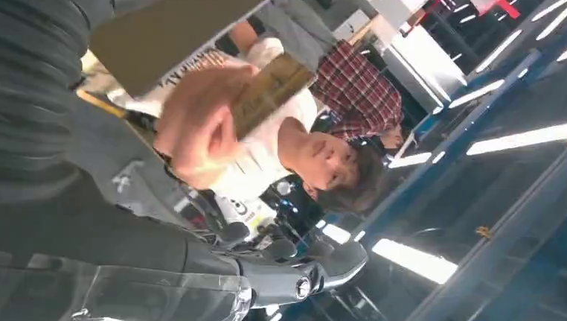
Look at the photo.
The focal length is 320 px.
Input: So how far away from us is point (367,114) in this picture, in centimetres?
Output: Estimated at 231.7cm.
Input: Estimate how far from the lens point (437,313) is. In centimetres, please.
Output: 235.2cm from the camera.
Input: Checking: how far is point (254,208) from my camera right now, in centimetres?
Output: Approximately 221.4cm.
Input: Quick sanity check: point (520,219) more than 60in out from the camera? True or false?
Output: True
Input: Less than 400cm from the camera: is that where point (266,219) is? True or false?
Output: True
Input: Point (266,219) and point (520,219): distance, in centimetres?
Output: Approximately 194.3cm.
